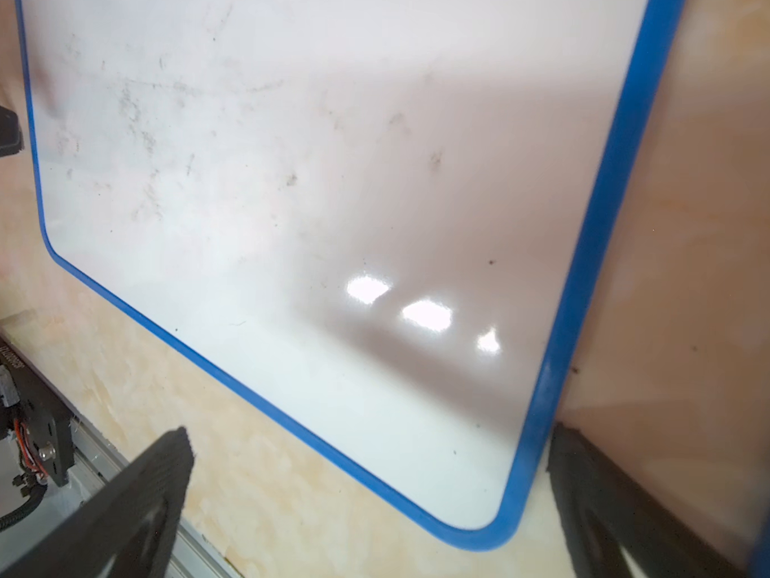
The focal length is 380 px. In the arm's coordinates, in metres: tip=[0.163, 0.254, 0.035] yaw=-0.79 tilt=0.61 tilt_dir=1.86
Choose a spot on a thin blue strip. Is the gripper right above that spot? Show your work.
Thin blue strip: pixel (640, 81)
Going straight down, the gripper lands at: (415, 398)
Error right in the image ≈ 0.048 m
Error up in the image ≈ 0.084 m
Image right, in the arm's axes = (cos(yaw), sin(yaw)) = (cos(-0.79), sin(-0.79)) = (0.704, -0.710)
Image up, in the arm's axes = (-sin(yaw), cos(yaw)) = (0.710, 0.704)
Move = error right × image right + error up × image up = 0.048 × (0.704, -0.710) + 0.084 × (0.710, 0.704) = (0.093, 0.025) m
Goal = tip + move = (0.163, 0.254) + (0.093, 0.025) = (0.256, 0.279) m
Length of the move = √(0.093² + 0.025²) = 0.096 m
Lined up (within 0.02 m)? 0.096 ≥ 0.02, so no
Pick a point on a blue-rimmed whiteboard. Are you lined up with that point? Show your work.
Blue-rimmed whiteboard: pixel (339, 106)
Going straight down, the gripper lands at: (415, 398)
Error right in the image ≈ -0.026 m
Error up in the image ≈ 0.085 m
Image right, in the arm's axes = (cos(yaw), sin(yaw)) = (cos(-0.79), sin(-0.79)) = (0.704, -0.710)
Image up, in the arm's axes = (-sin(yaw), cos(yaw)) = (0.710, 0.704)
Move = error right × image right + error up × image up = -0.026 × (0.704, -0.710) + 0.085 × (0.710, 0.704) = (0.042, 0.078) m
Goal = tip + move = (0.163, 0.254) + (0.042, 0.078) = (0.205, 0.332) m
Length of the move = √(0.042² + 0.078²) = 0.089 m
Lined up (within 0.02 m)? 0.089 ≥ 0.02, so no
